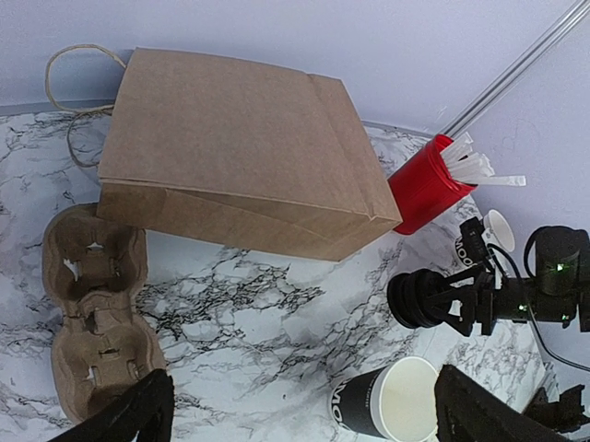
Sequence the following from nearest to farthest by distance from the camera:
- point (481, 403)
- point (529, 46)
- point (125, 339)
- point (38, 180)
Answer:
point (481, 403), point (125, 339), point (38, 180), point (529, 46)

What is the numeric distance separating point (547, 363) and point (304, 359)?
72.3 centimetres

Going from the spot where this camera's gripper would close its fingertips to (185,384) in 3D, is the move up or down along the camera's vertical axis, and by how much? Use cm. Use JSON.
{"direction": "down", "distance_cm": 10.3}

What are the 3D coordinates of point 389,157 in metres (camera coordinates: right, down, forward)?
(0.188, -0.146, 0.628)

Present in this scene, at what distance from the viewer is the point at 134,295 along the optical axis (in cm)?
25.1

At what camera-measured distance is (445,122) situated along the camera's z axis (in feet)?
2.61

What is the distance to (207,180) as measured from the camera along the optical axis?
221mm

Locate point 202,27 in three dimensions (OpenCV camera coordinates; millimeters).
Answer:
(-135, -275, 353)

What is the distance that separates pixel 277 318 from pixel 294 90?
0.924 feet

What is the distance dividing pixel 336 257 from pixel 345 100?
0.739 feet

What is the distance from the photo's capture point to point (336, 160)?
0.33 m

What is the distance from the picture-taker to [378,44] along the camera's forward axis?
47.7 cm

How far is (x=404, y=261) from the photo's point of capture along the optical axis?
0.49 m

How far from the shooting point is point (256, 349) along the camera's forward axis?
319 millimetres

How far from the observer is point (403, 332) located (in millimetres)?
420

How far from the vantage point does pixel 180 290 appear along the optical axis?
31.3 centimetres

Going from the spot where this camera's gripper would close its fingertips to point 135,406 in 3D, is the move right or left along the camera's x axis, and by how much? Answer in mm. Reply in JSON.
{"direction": "left", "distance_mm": 47}

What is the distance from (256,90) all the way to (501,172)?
71.7 centimetres

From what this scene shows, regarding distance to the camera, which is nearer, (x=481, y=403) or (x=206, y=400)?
(x=481, y=403)

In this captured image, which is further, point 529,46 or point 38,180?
point 529,46

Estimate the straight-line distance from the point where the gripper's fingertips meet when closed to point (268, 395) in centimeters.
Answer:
24.5

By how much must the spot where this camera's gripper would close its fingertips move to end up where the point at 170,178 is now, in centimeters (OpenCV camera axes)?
(-9.3, -8.8, 11.2)

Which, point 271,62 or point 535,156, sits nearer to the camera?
point 271,62

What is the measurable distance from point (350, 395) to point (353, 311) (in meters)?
0.13

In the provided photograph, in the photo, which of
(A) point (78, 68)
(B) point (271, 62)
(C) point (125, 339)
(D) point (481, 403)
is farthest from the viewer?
(B) point (271, 62)

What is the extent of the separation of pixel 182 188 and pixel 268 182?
0.07 meters

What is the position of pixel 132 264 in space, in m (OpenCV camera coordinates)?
(-0.160, 0.036, 0.265)
